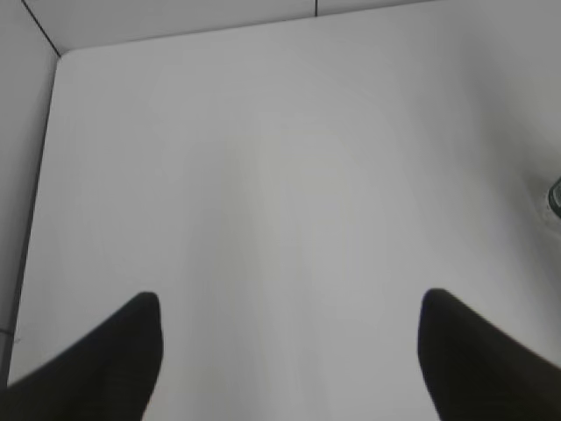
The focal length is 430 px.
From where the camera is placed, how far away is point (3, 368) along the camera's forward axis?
442mm

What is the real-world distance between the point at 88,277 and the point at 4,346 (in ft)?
0.34

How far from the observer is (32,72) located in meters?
0.57

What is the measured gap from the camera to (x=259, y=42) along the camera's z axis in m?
0.62

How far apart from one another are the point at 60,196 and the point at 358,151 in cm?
36.3

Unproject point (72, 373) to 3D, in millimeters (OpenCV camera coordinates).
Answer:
(-38, 33, 80)

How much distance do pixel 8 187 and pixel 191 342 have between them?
0.28 metres

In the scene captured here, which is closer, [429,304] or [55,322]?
[429,304]

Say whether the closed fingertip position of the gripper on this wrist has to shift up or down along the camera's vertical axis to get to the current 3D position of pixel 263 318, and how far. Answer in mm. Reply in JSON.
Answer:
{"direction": "down", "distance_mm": 90}

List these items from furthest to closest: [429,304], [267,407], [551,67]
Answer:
[551,67], [267,407], [429,304]

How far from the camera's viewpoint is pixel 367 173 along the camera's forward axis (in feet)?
1.68

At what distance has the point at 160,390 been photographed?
41.7cm

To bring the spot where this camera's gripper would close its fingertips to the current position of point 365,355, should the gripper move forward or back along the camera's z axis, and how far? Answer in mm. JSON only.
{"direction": "forward", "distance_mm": 298}

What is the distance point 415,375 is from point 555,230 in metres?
0.22

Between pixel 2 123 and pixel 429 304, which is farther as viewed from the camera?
pixel 2 123

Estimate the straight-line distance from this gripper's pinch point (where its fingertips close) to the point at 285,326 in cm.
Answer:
33.1

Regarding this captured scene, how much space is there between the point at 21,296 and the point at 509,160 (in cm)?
56.8

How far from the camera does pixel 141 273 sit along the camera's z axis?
47.3cm

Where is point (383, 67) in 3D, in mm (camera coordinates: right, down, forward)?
(138, -173, 582)

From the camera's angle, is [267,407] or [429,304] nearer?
[429,304]

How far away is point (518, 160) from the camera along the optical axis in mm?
504

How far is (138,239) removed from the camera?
49.2 cm

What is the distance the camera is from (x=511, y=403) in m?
0.07

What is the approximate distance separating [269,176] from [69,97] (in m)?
0.31

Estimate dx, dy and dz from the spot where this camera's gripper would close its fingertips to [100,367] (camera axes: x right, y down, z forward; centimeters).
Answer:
(-3.8, -0.2, -3.5)

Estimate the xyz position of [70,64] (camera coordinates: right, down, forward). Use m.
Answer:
(-0.300, -0.188, 0.622)

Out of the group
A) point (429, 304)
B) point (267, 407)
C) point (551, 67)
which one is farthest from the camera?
point (551, 67)
